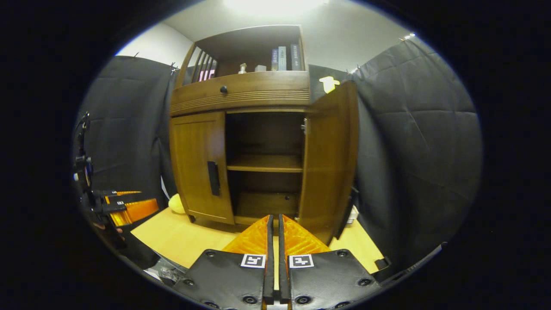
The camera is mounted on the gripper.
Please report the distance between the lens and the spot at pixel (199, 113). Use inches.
16.5 in.
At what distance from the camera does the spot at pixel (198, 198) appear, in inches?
19.9 in.
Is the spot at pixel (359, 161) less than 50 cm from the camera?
No.
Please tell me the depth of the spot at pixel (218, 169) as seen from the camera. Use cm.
46.3 cm.
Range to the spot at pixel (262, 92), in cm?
39.2 cm.
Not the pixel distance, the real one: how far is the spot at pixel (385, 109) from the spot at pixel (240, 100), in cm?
89.4 cm.
